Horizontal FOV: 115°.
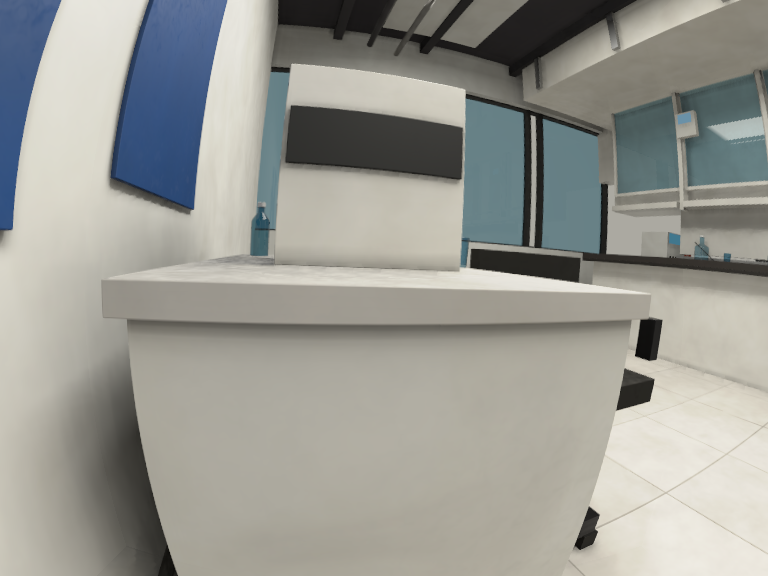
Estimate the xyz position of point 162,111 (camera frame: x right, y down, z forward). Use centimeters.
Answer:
(-50.5, -40.3, 70.4)

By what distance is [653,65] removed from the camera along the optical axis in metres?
2.449

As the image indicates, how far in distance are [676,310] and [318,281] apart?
3749 mm

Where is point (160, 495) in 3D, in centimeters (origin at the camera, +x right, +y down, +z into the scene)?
(-27.0, 25.0, 35.7)

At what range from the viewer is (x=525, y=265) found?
115.6 cm

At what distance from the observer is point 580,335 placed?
480mm

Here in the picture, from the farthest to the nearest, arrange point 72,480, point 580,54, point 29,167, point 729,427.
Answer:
point 580,54, point 729,427, point 72,480, point 29,167

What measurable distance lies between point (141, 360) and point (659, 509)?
156.9cm

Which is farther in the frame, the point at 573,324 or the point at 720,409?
the point at 720,409

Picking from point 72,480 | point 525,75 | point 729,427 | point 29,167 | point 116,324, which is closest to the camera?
point 29,167

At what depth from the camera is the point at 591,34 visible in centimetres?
270.1

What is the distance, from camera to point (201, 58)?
0.922 metres

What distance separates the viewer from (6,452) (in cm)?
24.1

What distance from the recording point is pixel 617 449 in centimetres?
144.6

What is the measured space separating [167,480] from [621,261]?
4123 mm

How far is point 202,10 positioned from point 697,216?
13.995 ft

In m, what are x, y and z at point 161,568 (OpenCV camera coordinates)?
(-0.527, 0.664, 0.620)

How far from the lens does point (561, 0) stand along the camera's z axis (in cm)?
255.1

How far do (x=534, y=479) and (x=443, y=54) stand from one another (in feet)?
14.948

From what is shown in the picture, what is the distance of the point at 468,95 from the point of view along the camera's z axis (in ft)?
13.371

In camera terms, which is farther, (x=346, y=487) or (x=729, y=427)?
(x=729, y=427)

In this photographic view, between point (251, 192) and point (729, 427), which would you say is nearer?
point (729, 427)

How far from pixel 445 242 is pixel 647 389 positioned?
0.733 metres
